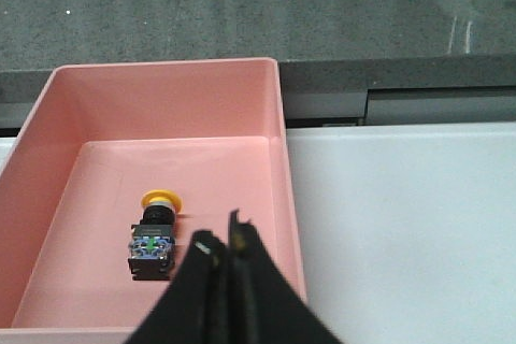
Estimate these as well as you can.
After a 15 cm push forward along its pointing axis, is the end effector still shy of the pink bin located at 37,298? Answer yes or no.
Yes
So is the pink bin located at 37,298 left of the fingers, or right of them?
Left
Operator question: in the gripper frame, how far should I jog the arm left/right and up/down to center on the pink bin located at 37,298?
15.6 cm left, then 22.5 cm down
